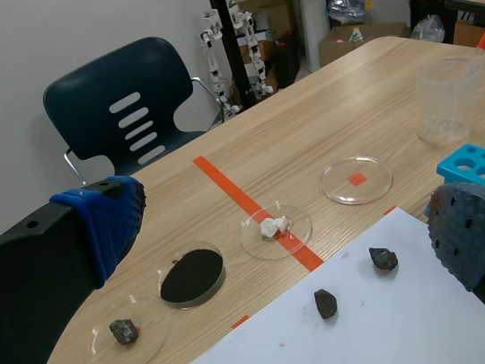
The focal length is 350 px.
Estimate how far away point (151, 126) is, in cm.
125.3
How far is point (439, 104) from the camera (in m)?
0.46
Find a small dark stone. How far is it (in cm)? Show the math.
Location: (326, 302)
Endpoints: (322, 290), (331, 316)
Span in the image = √((331 - 322)² + (316 - 290)²) = 28 px
Actual span ≈ 2.6 cm
Depth = focal length · actual span / span in the image = 350 · 2.6 / 28 = 32.5 cm
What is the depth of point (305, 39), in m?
2.37
